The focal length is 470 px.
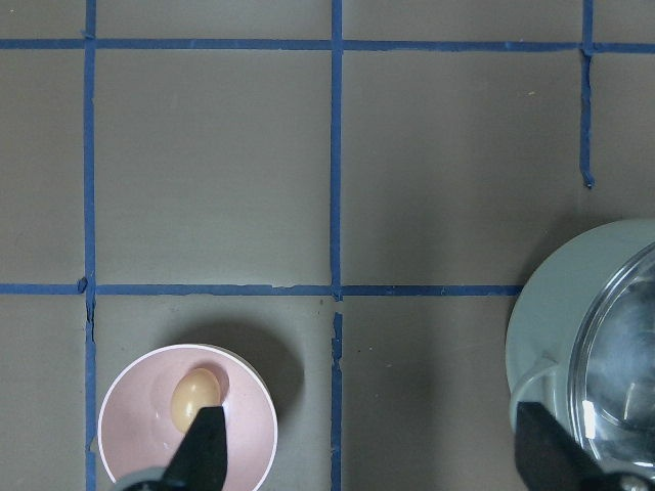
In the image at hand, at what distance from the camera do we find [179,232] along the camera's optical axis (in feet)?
1.52

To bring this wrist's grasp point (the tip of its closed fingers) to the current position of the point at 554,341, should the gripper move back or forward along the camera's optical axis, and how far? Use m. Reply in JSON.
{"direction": "forward", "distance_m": 0.199}

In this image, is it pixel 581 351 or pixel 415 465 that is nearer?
pixel 581 351

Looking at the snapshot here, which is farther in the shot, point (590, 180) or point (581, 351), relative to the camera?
point (590, 180)

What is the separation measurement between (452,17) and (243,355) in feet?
1.28

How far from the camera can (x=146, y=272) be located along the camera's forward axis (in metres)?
0.46

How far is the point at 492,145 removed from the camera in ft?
1.52

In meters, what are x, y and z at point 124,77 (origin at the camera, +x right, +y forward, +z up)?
(-0.202, 0.460, 0.163)

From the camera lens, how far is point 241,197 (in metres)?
0.46

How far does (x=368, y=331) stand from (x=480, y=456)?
0.544 feet

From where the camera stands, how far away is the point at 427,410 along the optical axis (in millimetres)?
466

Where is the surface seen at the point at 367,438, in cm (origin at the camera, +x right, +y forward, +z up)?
(3.5, 46.6, -19.1)

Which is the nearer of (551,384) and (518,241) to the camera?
(551,384)

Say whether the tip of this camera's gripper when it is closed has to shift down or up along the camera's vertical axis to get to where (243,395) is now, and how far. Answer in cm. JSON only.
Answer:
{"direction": "down", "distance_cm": 8.6}

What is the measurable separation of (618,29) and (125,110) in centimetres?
48.9

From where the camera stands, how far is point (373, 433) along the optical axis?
0.47 m

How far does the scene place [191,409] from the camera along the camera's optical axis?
431 millimetres

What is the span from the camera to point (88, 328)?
0.46 metres

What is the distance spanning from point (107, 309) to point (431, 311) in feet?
1.04

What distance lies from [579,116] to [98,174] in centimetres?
47.3

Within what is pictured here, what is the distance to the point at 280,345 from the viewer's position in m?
0.47

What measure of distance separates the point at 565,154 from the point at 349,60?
0.756ft

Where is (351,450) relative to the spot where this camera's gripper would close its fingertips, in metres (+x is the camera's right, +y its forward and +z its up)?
(0.007, 0.306, -0.145)

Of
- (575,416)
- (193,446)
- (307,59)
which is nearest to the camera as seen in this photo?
(193,446)

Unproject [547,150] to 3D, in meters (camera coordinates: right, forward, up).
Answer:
(0.210, 0.463, 0.092)

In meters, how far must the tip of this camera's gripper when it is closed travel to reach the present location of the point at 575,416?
0.24

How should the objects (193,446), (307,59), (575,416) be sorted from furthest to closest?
(307,59)
(575,416)
(193,446)
